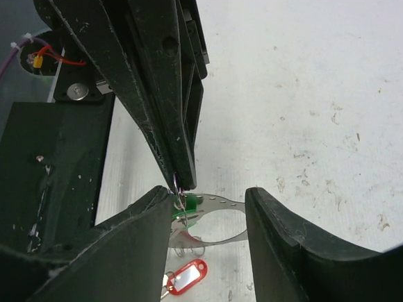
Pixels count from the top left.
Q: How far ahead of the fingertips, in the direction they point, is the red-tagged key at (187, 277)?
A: Approximately 29 mm.
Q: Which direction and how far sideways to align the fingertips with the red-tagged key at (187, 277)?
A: Maybe 25 mm left.
